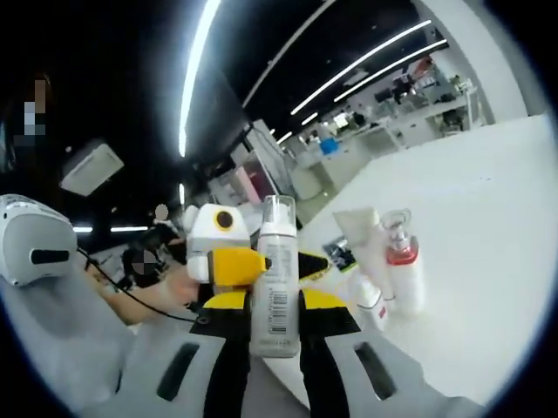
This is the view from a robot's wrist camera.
Prompt: The tube at column 359, row 253 or the bottle at column 275, row 279: which one is farther away from the camera?
Response: The tube

Prompt: Given the spot at column 418, row 302 and the spot at column 242, row 69, return the one closer to the camera.
Response: The spot at column 418, row 302

Prompt: depth of the spot at column 394, row 81
Response: 3.14 m

Prompt: How far does the spot at column 165, row 105 lie from the point of view of this shot?
Response: 2.03 m

Prompt: What depth would a depth sensor at the camera report for the spot at column 326, row 73?
Response: 3.58 m

Prompt: Camera distance of the spot at column 418, row 249?
Response: 0.16 m

Prompt: Is the spot at column 255, row 77 nearer than 5 m to the camera or not? Yes or no?
Response: Yes

